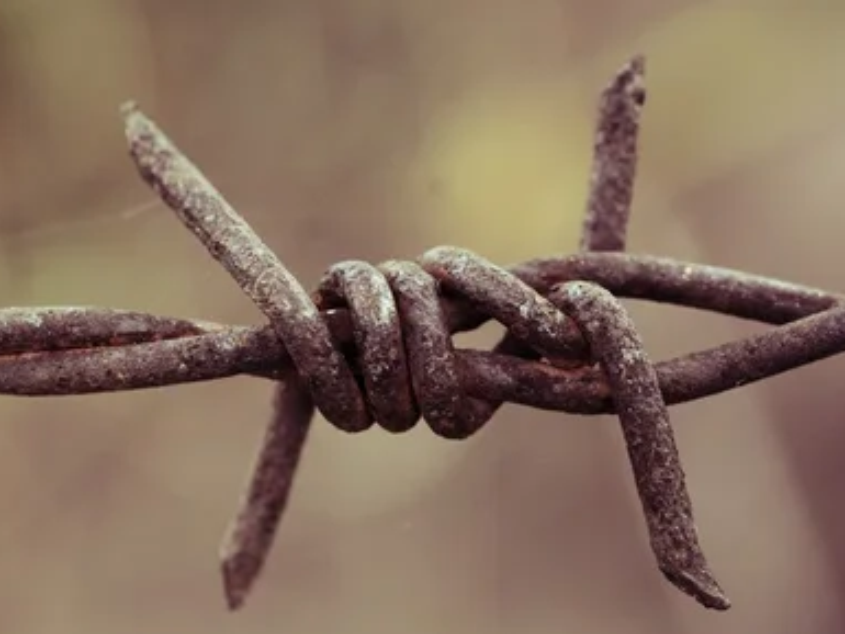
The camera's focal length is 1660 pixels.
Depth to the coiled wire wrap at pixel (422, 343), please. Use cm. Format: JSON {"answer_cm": 7}
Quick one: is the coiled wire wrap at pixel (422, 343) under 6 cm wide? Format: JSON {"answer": true}
